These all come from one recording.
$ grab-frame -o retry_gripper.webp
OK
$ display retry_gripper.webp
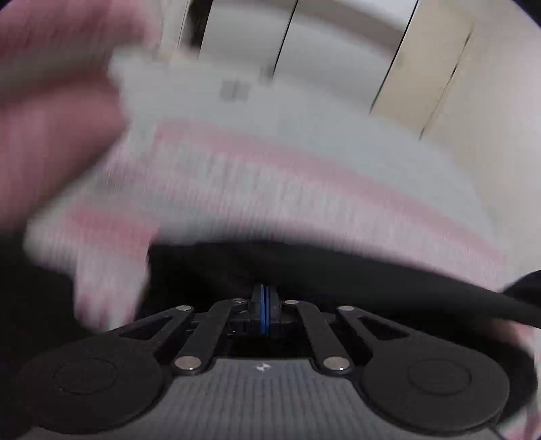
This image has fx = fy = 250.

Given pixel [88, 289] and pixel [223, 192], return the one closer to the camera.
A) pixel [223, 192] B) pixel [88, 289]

B

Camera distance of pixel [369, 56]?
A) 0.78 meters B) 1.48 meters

B

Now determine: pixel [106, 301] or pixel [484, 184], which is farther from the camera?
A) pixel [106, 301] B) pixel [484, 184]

B

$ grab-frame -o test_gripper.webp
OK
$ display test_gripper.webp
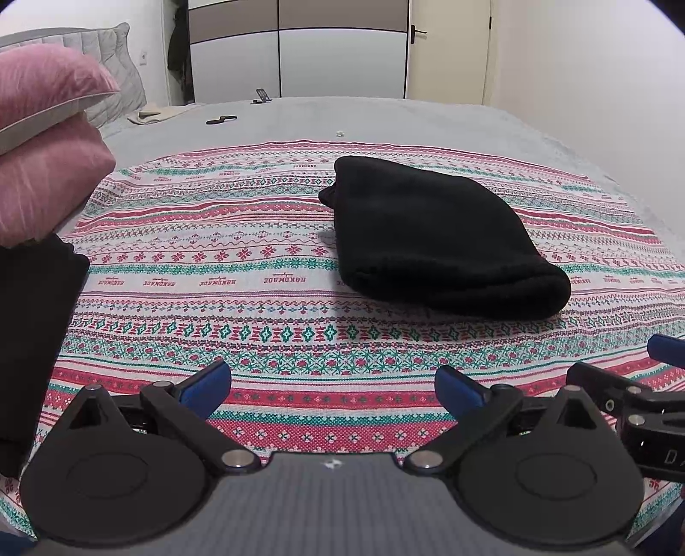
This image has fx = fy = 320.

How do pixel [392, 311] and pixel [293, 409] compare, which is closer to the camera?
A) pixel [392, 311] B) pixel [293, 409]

B

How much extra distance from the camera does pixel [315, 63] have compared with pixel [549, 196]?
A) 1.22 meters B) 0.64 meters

A

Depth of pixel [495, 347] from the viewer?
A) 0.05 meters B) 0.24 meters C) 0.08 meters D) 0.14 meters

B

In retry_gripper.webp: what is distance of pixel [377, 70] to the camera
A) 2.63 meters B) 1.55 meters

B

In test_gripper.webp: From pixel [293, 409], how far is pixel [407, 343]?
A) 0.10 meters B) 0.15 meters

A

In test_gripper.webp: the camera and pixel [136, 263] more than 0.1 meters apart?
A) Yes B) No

A

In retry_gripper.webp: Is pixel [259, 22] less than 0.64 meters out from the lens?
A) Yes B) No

B

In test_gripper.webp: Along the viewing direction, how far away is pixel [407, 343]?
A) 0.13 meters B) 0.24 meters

B

